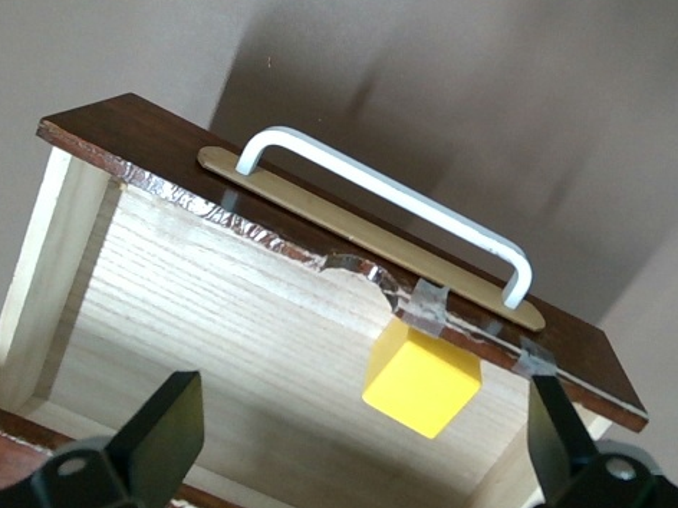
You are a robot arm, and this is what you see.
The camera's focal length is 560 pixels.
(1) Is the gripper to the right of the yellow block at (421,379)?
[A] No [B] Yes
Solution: [A] No
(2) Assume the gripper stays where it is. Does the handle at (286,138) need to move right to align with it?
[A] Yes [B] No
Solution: [A] Yes
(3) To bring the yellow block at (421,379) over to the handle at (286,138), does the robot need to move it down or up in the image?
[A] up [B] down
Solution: [A] up
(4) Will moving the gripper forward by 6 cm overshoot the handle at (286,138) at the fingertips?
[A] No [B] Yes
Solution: [A] No
